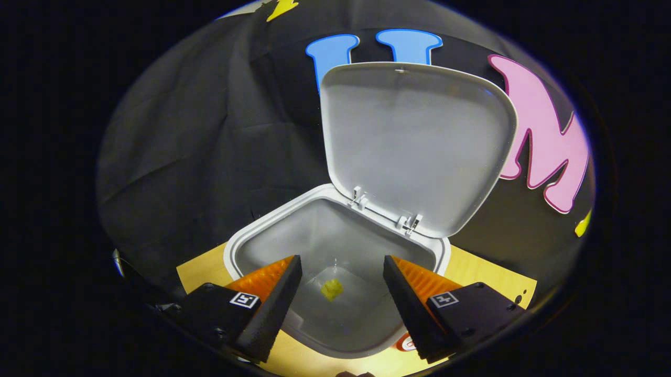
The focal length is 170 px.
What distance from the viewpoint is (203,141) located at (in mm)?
446

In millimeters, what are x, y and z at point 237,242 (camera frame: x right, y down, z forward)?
(-135, 75, 186)

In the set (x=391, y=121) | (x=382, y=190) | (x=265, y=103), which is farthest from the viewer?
(x=265, y=103)

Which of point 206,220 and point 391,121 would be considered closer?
point 391,121

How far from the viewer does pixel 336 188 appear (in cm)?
26.9

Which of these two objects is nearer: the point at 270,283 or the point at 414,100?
the point at 270,283

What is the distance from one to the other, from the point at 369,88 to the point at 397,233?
0.208 metres

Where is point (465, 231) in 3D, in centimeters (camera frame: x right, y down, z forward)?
(40.3, 13.6, 39.9)

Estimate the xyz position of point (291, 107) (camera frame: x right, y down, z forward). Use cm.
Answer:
(-14.8, -31.1, 45.4)

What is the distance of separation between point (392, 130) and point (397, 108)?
1.17 inches

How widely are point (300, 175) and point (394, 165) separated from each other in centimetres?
46.6

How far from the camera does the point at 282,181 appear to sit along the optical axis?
64.1 centimetres

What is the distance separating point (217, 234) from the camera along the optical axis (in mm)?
553

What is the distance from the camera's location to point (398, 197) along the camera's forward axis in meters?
0.212

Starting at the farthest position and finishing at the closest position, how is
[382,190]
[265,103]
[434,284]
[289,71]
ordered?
[265,103]
[289,71]
[382,190]
[434,284]

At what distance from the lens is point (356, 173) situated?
0.241m

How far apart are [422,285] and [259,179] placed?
27.24 inches

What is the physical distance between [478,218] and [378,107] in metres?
0.440

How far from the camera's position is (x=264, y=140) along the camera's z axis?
1.639ft

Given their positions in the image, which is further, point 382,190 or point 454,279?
point 454,279

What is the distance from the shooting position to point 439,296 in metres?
0.065

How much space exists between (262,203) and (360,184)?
60.5 centimetres

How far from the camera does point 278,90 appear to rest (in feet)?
1.337
